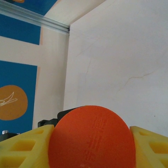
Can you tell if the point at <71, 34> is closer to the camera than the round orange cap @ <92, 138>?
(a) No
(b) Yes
(a)
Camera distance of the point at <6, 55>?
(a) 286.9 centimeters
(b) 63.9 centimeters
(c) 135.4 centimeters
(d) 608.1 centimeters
(b)
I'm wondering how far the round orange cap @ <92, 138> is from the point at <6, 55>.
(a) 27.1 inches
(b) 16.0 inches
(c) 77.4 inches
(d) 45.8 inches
(a)
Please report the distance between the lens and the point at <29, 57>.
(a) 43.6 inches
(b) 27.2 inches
(b)
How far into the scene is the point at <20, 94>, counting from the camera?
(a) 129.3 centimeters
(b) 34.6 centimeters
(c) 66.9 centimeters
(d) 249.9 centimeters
(c)
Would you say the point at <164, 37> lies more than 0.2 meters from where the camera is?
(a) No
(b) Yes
(b)
